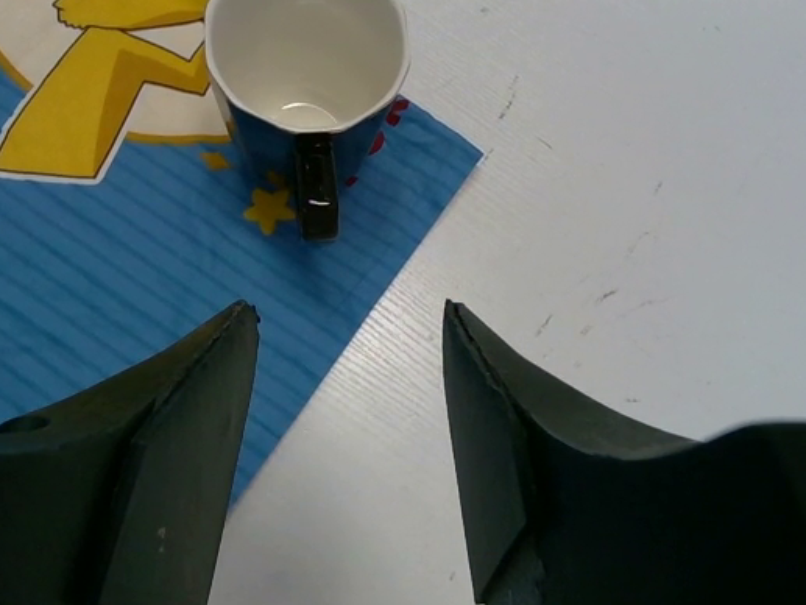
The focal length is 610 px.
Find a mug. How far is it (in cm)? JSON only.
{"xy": [307, 55], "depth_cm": 28.4}
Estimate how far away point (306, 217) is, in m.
0.243
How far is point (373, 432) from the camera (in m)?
0.316
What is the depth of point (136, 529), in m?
0.074
